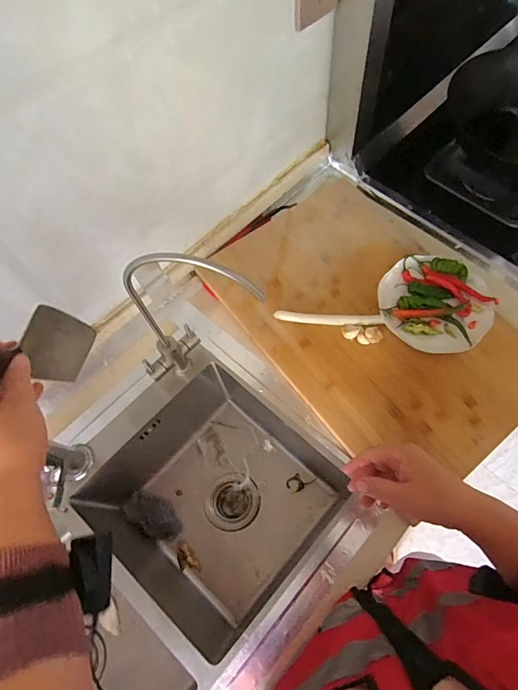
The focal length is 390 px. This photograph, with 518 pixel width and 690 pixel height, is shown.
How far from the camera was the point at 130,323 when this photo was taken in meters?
0.736

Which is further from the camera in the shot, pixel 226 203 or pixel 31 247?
pixel 226 203

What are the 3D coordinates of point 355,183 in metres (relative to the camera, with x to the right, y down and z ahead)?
(0.220, -0.354, 0.871)

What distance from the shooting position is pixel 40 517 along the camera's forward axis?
1.198ft

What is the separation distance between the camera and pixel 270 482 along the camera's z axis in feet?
2.583

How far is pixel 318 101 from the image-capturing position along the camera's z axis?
76.2 centimetres

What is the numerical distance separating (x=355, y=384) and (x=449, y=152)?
21.70 inches

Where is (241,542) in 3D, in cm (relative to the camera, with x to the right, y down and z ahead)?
(-3.0, 38.7, 75.1)

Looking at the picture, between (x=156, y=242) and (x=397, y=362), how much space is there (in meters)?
0.457

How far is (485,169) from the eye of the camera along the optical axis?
82.3cm

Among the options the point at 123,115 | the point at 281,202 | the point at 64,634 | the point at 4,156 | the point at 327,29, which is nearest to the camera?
the point at 64,634

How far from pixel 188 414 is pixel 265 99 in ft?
1.967

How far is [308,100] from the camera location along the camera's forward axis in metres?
0.743

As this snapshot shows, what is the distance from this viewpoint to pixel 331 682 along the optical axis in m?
0.307

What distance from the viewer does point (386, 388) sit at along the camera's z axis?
63.9 centimetres

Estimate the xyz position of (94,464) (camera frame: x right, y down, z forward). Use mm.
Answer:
(-262, 198, 663)

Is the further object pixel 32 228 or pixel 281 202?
pixel 281 202

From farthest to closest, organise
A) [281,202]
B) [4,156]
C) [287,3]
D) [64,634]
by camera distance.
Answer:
[281,202], [287,3], [4,156], [64,634]

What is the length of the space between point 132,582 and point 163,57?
27.52 inches

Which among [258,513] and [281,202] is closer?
[258,513]

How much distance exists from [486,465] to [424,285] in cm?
90.9

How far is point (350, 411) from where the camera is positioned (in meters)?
0.632

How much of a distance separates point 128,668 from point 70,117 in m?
0.851
